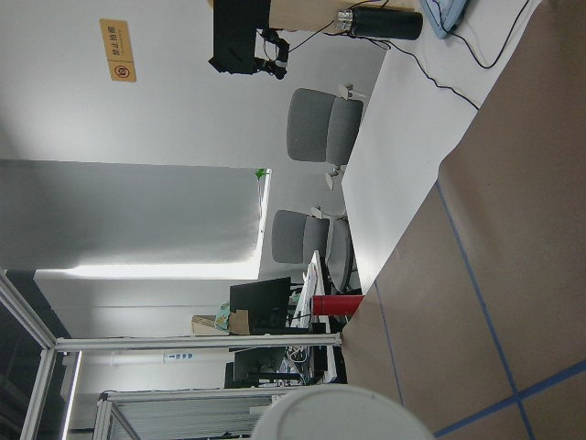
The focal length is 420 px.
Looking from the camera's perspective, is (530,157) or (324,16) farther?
(324,16)

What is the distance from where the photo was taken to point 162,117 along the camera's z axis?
117.42 inches

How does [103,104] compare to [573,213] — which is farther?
[103,104]

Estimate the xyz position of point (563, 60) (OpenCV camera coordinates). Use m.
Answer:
(0.328, -0.193, 0.512)

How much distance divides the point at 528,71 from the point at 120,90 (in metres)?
2.722

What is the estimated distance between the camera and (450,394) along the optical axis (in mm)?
754

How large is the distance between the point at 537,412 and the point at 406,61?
964 millimetres

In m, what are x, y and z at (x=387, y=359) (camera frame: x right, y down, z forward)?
(0.231, 0.349, 1.047)

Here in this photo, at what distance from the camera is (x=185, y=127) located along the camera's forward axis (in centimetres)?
306.6

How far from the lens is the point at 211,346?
1358 mm

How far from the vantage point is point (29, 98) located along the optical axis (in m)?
2.770

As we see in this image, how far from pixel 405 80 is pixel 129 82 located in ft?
6.929

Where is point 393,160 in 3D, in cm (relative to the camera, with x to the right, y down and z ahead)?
(30.3, -17.6, 129.5)

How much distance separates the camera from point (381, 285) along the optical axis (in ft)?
3.605

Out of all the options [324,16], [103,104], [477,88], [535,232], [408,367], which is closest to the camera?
[535,232]

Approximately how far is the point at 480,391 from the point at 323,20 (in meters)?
0.977

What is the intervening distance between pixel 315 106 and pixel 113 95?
4.495 feet

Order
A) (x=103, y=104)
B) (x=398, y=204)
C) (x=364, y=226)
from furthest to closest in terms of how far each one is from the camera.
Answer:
(x=103, y=104), (x=364, y=226), (x=398, y=204)

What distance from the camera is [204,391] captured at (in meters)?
1.904

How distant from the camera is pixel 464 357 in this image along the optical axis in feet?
2.342

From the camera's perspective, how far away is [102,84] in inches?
107.53

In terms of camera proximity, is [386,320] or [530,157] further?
[386,320]

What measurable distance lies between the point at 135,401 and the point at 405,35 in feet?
5.726
